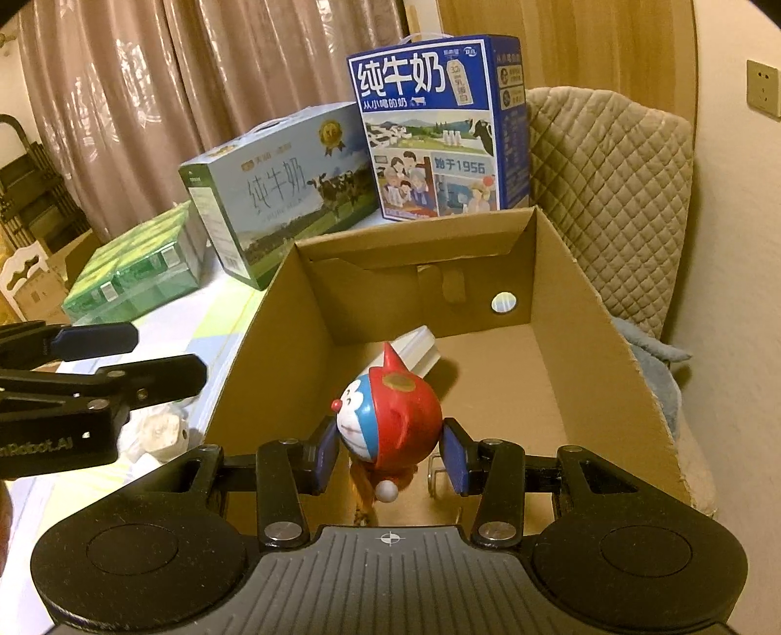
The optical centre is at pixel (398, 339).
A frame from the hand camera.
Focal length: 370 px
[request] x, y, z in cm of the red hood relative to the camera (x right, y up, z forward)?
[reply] [0.0, -2.9, 12.2]
